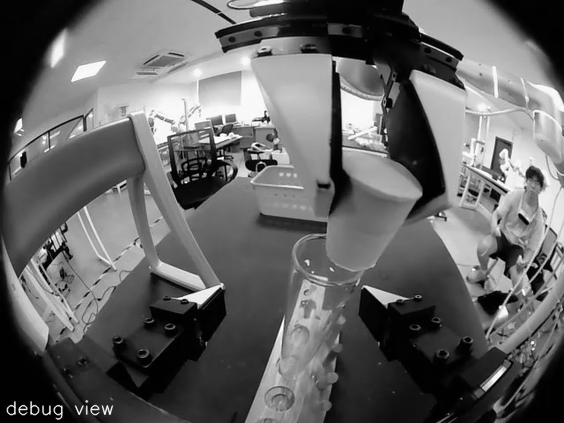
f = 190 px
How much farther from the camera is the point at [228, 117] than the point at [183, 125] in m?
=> 2.24 m.
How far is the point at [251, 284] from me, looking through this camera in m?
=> 0.29 m.
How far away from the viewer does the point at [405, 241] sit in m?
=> 0.38 m.
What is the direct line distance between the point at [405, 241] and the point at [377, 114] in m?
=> 5.24 m.
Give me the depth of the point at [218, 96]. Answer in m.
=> 4.51 m.
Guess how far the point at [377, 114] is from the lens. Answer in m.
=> 4.14 m.
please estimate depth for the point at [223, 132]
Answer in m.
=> 3.48 m.
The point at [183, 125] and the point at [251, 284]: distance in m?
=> 3.27 m.
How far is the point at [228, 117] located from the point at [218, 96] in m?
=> 0.87 m.
